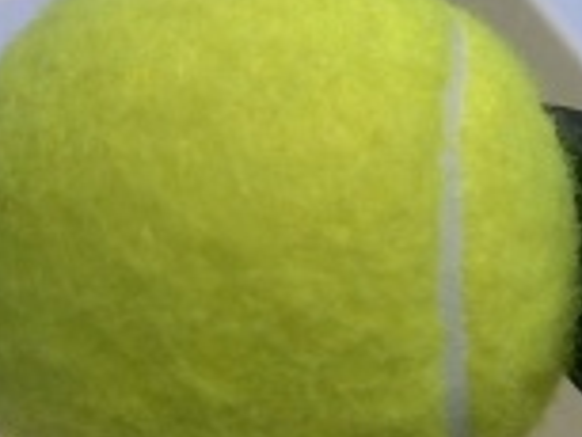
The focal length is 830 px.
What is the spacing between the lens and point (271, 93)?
0.075 m

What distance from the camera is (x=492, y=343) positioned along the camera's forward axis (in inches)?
3.14

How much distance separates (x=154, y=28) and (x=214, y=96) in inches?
0.42

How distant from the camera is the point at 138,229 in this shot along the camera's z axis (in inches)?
2.90

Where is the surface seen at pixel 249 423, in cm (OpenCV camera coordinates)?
(-0.4, 1.9, 7.5)

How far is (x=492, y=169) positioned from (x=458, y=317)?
0.047 feet

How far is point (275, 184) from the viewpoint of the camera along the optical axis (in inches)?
2.87

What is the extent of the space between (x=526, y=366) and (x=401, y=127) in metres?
0.027

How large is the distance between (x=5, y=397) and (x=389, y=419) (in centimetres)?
3.9

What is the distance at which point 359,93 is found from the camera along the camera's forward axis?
0.076 meters

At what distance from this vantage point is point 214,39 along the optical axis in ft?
0.254

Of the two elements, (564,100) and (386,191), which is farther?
(564,100)

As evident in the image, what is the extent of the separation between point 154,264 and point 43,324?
0.047 feet

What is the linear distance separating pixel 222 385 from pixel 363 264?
0.65 inches

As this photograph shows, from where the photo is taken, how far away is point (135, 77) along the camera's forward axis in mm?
77

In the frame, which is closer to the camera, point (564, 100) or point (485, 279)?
point (485, 279)

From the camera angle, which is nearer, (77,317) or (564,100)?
(77,317)

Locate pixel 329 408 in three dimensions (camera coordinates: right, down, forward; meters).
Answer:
(0.003, 0.017, 0.075)

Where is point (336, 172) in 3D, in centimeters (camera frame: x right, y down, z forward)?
(0.4, -0.4, 7.4)

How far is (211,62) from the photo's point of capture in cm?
7.6

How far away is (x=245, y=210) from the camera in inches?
2.85
